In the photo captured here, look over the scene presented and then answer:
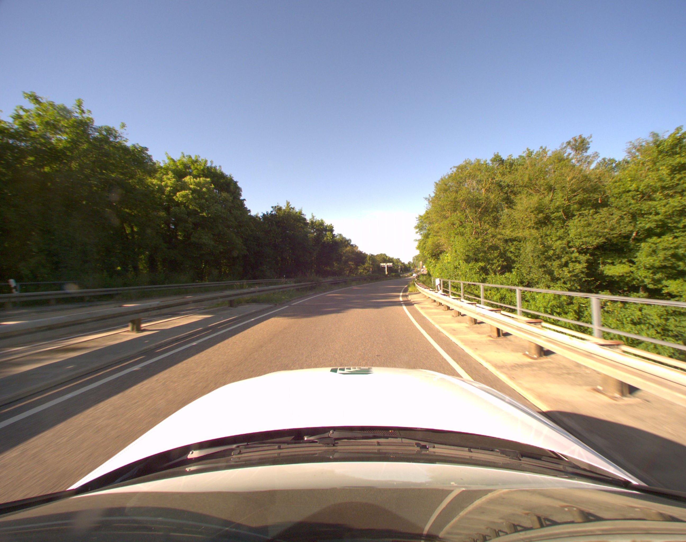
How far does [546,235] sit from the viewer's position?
594 inches

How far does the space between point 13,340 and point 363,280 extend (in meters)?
32.8

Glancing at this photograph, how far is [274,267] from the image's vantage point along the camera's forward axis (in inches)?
1407

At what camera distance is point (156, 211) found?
19.0 meters

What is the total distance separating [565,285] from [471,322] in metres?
9.26

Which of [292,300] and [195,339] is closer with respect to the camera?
[195,339]

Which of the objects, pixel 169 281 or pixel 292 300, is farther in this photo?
pixel 169 281

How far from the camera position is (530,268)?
43.4 feet

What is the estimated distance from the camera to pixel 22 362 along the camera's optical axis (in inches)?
155

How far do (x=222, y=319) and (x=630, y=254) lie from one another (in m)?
20.4

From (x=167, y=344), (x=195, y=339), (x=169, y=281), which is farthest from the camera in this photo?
(x=169, y=281)

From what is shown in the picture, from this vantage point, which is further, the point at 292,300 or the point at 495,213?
the point at 495,213

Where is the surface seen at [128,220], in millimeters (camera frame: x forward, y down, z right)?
(16548, -3125, -14118)

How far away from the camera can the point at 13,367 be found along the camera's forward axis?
376 cm

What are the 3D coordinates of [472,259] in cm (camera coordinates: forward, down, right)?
(1667, -64, 809)

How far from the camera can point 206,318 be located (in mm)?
7596

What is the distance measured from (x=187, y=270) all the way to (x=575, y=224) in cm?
2725

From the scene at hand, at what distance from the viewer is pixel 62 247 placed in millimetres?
13381

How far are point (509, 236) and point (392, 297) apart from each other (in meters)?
8.27

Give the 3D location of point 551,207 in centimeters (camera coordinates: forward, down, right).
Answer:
(1472, -352, 1168)

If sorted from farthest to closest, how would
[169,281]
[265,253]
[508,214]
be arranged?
[265,253], [169,281], [508,214]

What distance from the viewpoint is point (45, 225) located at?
12661mm

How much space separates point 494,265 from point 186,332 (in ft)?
53.5
